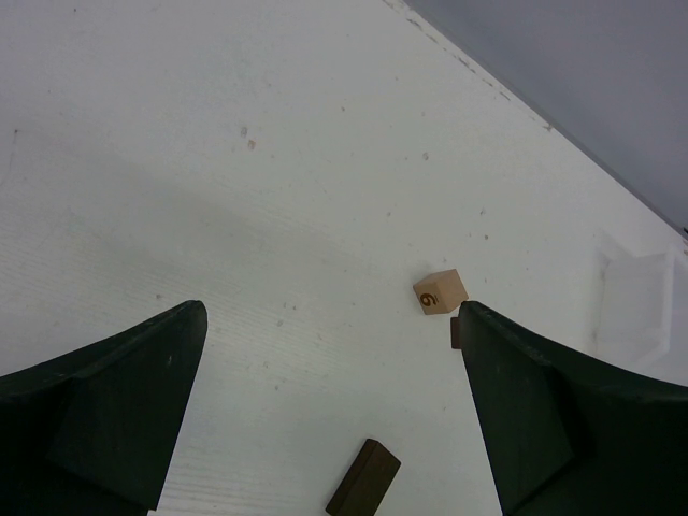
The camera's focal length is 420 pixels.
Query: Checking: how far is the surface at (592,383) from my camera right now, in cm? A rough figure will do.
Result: 7 cm
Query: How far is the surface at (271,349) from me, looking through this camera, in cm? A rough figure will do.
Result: 30 cm
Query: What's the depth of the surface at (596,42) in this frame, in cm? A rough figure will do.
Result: 47 cm
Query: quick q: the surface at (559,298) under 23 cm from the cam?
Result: no
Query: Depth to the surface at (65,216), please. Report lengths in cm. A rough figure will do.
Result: 25 cm
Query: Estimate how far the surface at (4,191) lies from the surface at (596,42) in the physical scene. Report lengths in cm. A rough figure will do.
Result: 57 cm
